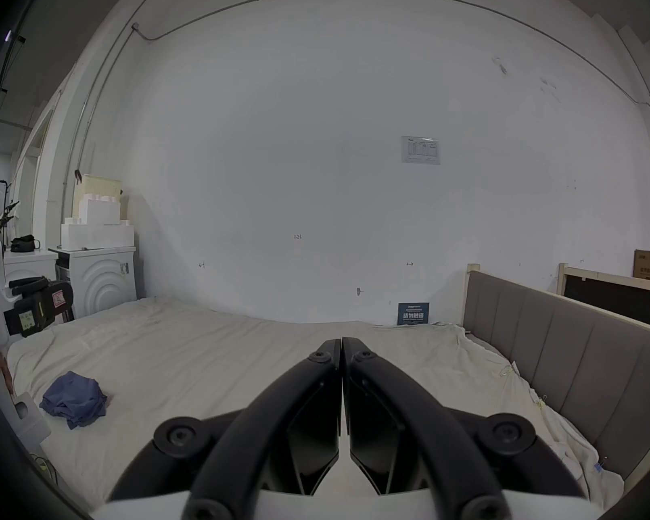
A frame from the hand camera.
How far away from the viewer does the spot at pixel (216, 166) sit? Approx. 1259 mm.
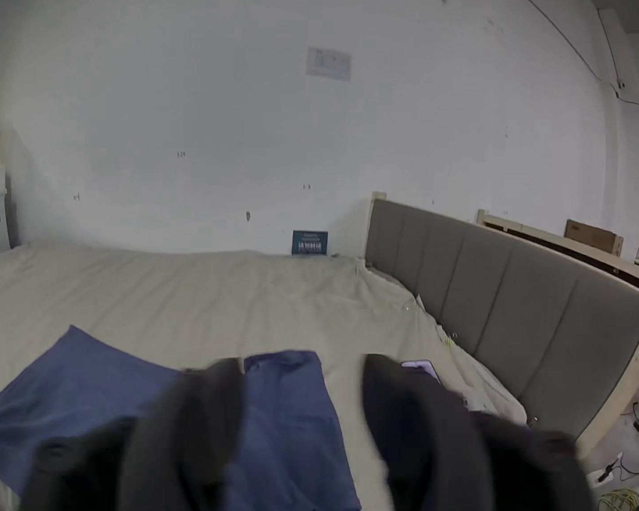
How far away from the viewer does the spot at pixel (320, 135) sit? Approx. 1117 mm.
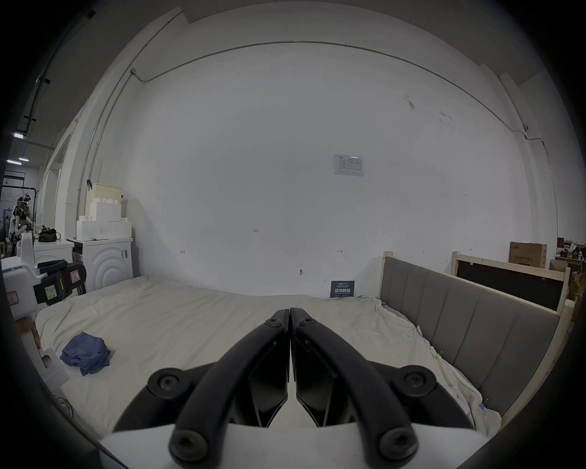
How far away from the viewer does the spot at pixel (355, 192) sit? Approx. 1184 mm.
